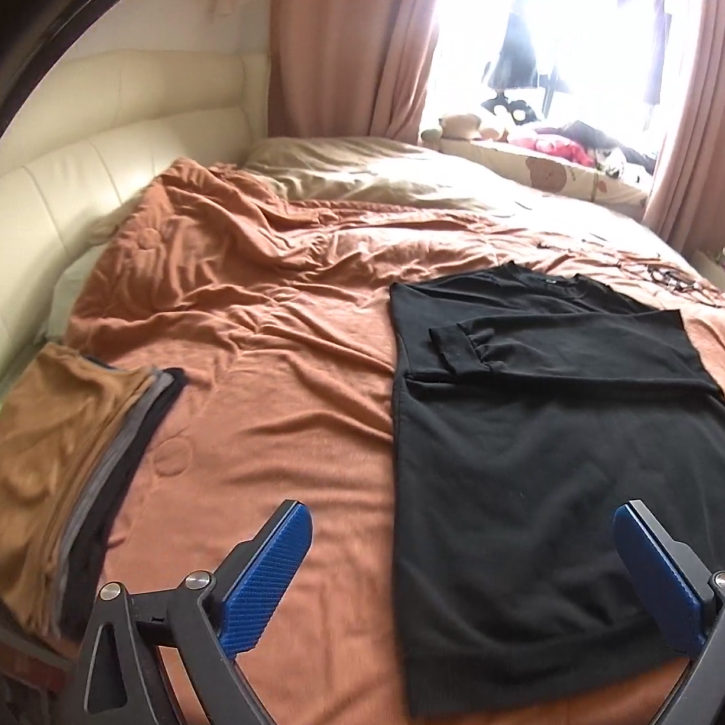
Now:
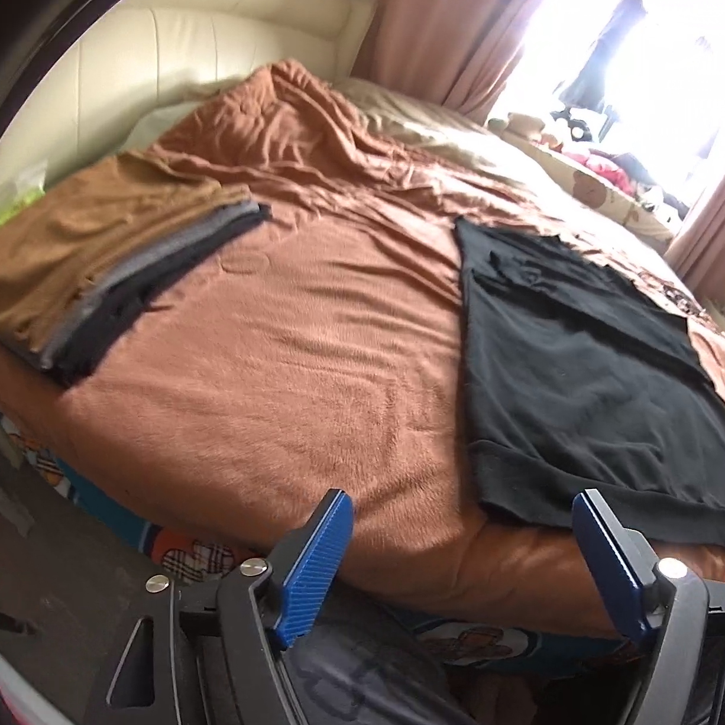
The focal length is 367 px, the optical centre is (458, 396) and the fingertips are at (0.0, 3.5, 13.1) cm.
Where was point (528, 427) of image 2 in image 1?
[472, 603]
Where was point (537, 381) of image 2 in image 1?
[489, 521]
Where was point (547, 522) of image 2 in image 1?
[493, 708]
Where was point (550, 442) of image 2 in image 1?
[498, 616]
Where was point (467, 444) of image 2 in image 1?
[403, 646]
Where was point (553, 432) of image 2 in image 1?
[503, 601]
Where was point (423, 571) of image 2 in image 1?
out of view
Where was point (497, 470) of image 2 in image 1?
[431, 676]
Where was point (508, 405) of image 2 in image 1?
[448, 582]
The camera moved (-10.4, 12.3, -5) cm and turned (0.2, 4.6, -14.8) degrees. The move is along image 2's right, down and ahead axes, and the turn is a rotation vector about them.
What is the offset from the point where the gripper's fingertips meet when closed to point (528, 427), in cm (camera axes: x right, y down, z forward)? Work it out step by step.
Match in image 1: (472, 603)
Lens distortion: too large to triangulate
Estimated depth ≈ 28.6 cm
Right of the camera = (x − centre x) × depth / focal length = (528 − 458) × 28.6 / 367 = 5.5 cm
Down from the camera = (y − centre y) × depth / focal length = (427 − 396) × 28.6 / 367 = 2.4 cm
From the fingertips = (right, down, depth) − fingertips = (5.5, 2.4, 28.6) − (0.0, 3.5, 13.1) = (5.5, -1.1, 15.5) cm
If I closed now, would that point be between the fingertips? no
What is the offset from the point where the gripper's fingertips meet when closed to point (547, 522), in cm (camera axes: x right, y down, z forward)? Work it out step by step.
Match in image 1: (493, 708)
Lens distortion: too large to triangulate
Estimated depth ≈ 22.8 cm
Right of the camera ≈ 5.9 cm
Down from the camera ≈ 8.3 cm
From the fingertips = (right, down, depth) − fingertips = (5.9, 8.3, 22.8) − (0.0, 3.5, 13.1) = (5.9, 4.8, 9.7) cm
If I closed now, would that point be between the fingertips? no
